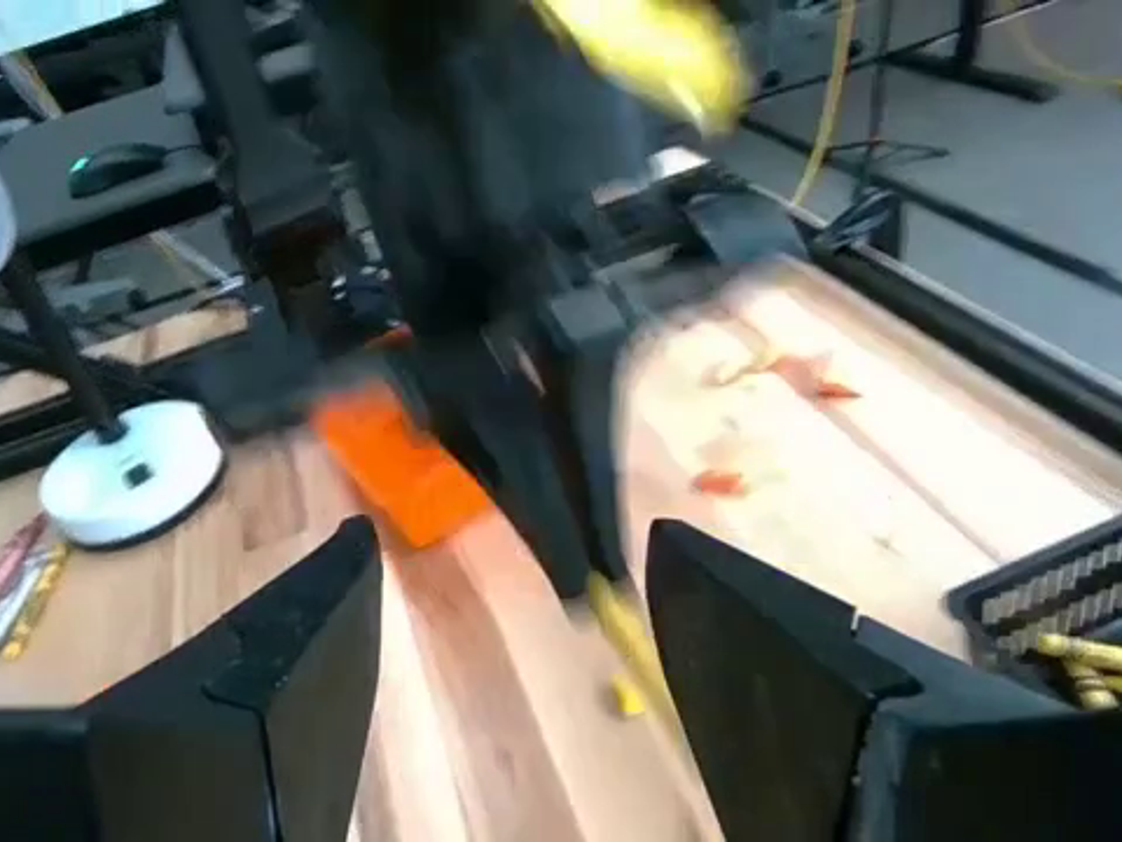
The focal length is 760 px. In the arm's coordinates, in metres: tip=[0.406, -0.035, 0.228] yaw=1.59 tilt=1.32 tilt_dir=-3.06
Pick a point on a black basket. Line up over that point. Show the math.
Black basket: at (1090, 588)
Where the gripper would land: below the image
Error right in the image: about 0.201 m
Error up in the image: about 0.127 m
Image right, in the arm's axes = (cos(yaw), sin(yaw)) = (cos(1.59), sin(1.59)) = (-0.019, 1.000)
Image up, in the arm's axes = (-sin(yaw), cos(yaw)) = (-1.000, -0.019)
Move = error right * image right + error up * image up = 0.201 * (-0.019, 1.000) + 0.127 * (-1.000, -0.019) = (-0.131, 0.199) m
New position = tip + move = (0.406, -0.035) + (-0.131, 0.199) = (0.275, 0.164) m
Distance to move = sqrt((-0.131)^2 + 0.199^2) = 0.238 m
Lined up to begin with (within 0.02 m)? 0.238 >= 0.02, so no
